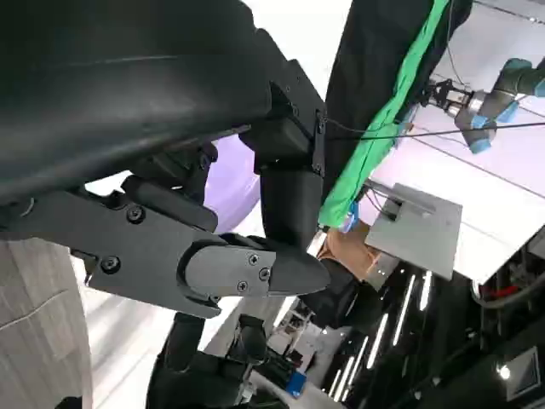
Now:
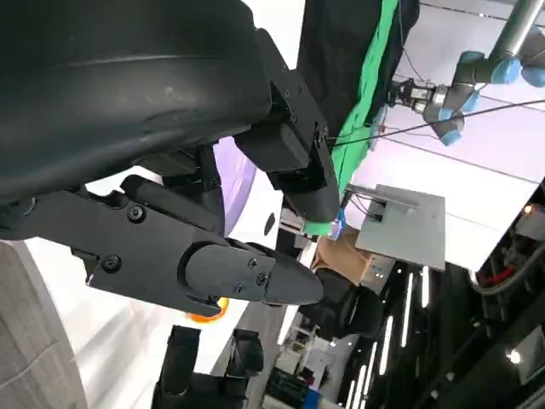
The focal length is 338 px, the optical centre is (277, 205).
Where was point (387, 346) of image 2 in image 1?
[378, 342]
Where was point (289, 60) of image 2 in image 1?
[330, 46]
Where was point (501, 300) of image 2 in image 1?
[500, 315]
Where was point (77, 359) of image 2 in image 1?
[87, 320]
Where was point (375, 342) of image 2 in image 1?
[367, 337]
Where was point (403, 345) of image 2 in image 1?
[394, 343]
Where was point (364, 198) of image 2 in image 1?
[380, 195]
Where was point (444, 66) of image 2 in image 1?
[487, 71]
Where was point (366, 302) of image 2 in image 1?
[367, 299]
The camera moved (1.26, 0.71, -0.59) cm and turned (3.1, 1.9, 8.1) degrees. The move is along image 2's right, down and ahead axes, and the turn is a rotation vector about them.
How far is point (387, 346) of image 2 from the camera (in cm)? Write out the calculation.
Same point in image 1: (378, 342)
Lens distortion: small
Corrected for the turn = (378, 342) rotated by (-3.1, -1.9, -8.1) degrees = (388, 347)
Disparity in x = 388 − 387 = 1 px, too small to triangulate
Depth by eye ≈ 552.7 cm
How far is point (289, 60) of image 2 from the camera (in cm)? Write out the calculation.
Same point in image 1: (330, 46)
Lens distortion: small
Corrected for the turn = (330, 46) rotated by (-3.1, -1.9, -8.1) degrees = (296, 63)
Disparity in x = 296 − 289 = 7 px, too small to triangulate
Depth by eye ≈ 56.0 cm
